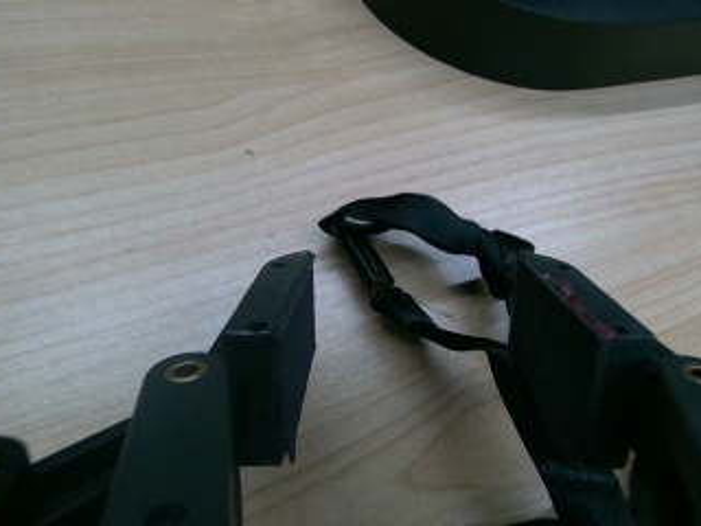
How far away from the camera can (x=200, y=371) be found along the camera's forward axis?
70mm

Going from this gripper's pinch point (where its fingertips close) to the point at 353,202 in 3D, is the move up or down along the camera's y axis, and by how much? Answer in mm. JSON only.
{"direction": "up", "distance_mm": 25}

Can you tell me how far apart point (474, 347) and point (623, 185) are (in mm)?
90

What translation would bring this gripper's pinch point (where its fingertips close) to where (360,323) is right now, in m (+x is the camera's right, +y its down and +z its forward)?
(-0.011, 0.009, 0.016)

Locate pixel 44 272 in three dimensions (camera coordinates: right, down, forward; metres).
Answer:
(-0.080, 0.003, 0.126)

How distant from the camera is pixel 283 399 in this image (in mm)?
76

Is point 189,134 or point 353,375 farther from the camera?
point 189,134

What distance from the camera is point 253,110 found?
160 mm

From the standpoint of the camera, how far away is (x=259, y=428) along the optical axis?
7.5 centimetres

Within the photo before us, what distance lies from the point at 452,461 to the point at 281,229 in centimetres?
7.8

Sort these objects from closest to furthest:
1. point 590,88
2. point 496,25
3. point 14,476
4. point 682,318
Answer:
point 14,476, point 682,318, point 496,25, point 590,88

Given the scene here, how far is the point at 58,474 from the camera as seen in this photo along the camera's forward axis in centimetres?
6.2

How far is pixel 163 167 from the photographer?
0.146 m

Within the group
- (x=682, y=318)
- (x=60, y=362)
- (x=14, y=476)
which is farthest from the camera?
(x=682, y=318)

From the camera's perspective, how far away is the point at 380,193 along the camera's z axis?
150 mm

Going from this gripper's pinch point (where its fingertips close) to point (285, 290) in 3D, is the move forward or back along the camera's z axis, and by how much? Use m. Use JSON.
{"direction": "back", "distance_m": 0.027}

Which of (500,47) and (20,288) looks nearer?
(20,288)

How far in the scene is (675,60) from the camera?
0.182m

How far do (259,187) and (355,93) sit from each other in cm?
5.3

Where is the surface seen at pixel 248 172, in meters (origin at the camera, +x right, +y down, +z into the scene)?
(-0.031, -0.028, 0.148)

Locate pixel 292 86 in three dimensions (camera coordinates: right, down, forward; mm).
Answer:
(-20, -62, 168)

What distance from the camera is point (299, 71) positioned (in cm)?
17.2

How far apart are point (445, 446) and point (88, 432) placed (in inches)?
3.27

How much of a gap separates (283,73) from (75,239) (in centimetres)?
8.9

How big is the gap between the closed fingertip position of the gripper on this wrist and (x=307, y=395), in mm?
35

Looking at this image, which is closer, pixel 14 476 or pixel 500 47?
pixel 14 476

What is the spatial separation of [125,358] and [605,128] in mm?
179
